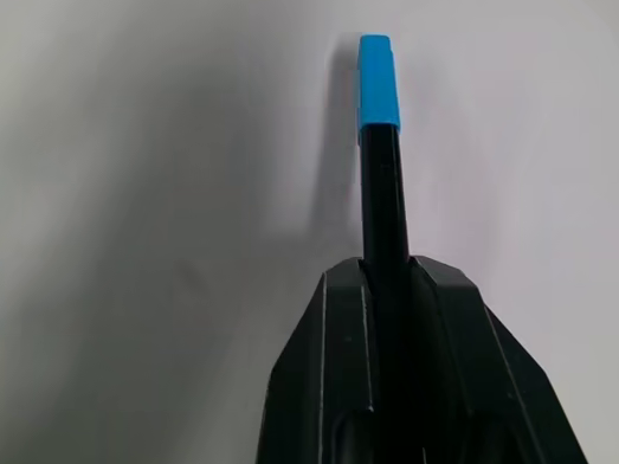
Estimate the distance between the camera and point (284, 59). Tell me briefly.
Estimated at 15.9 cm.
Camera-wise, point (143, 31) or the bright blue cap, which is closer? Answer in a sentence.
The bright blue cap is closer.
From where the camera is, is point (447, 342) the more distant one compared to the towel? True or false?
I'd need a view that shows the towel, and this one doesn't.
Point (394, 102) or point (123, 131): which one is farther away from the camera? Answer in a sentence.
Point (123, 131), it's more distant.
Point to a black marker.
(381, 193)
